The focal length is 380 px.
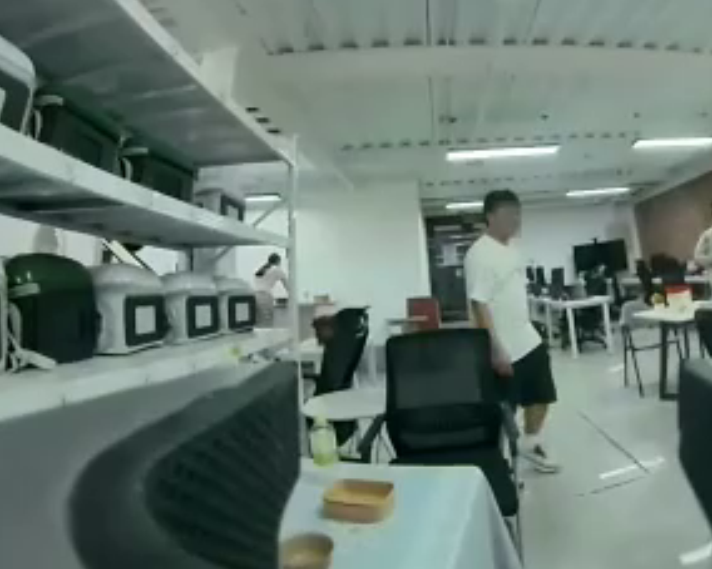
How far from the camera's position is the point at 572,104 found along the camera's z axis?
9.828 feet

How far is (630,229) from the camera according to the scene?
4.911m

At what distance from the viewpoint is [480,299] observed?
1.882 metres

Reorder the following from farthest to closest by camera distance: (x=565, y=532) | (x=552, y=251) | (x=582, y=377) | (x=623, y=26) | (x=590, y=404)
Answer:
1. (x=552, y=251)
2. (x=582, y=377)
3. (x=590, y=404)
4. (x=623, y=26)
5. (x=565, y=532)

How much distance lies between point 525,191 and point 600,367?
269.3cm

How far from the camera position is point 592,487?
67.15 inches

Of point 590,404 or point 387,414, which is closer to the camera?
point 387,414

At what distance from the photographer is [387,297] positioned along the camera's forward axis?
551.4cm

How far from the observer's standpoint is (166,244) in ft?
6.018

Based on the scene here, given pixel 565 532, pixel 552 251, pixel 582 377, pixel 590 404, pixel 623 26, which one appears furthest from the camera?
pixel 552 251

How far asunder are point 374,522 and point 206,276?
106.7 cm

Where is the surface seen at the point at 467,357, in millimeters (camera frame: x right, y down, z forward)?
(475, 337, 1668)

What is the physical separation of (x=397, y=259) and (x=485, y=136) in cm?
219.5

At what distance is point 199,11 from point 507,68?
2047 millimetres

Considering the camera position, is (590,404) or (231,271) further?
(590,404)

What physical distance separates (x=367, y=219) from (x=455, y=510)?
490.5 centimetres

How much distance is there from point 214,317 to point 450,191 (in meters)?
4.320

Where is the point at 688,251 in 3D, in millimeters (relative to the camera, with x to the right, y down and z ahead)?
(5296, -242, 4607)

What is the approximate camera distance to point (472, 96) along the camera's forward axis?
118.98 inches

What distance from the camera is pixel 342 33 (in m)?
2.278

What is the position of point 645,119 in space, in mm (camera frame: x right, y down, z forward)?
(3226, -1802, 3133)

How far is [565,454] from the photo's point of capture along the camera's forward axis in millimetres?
2135

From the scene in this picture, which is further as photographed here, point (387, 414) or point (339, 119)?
point (339, 119)
